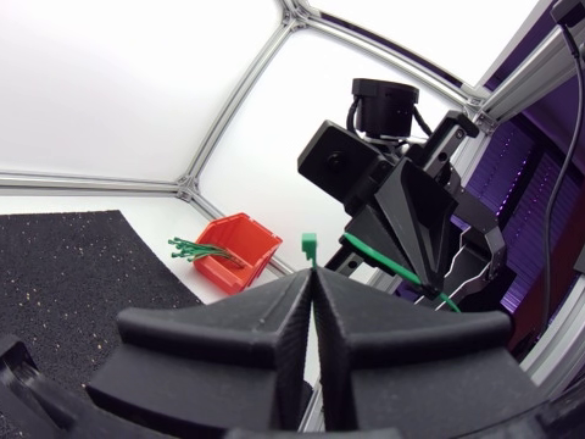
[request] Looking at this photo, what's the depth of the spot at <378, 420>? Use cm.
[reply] 2.8
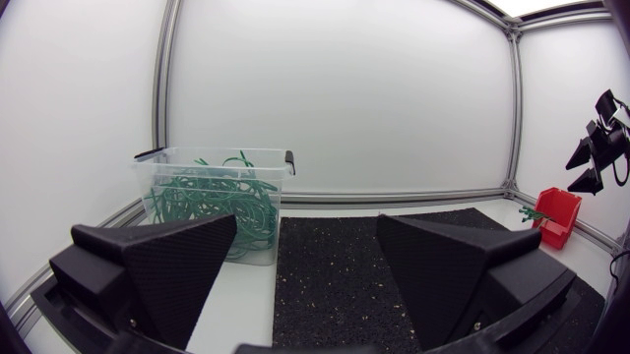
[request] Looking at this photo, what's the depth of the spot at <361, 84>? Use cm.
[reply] 60.3
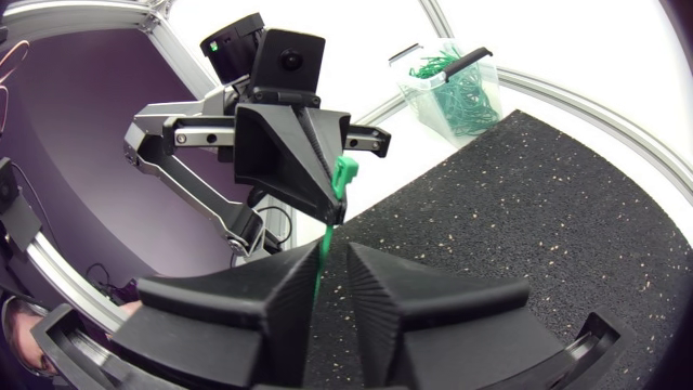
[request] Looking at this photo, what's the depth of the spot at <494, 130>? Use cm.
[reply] 42.1
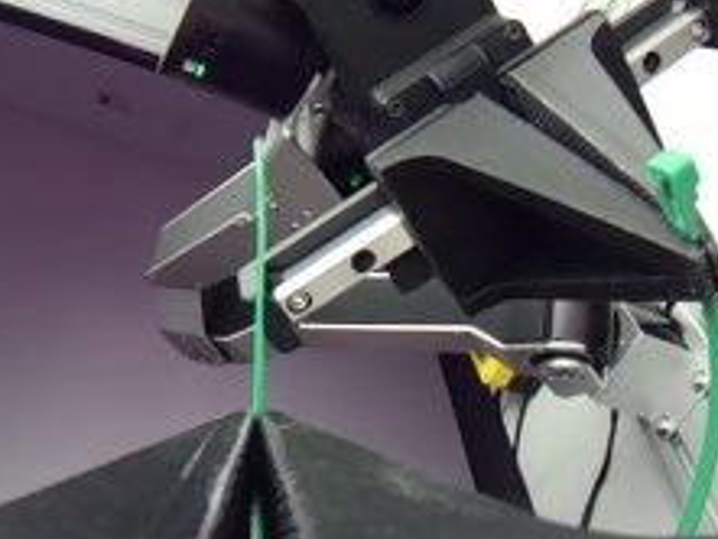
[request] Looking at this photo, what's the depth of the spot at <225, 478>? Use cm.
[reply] 7.9
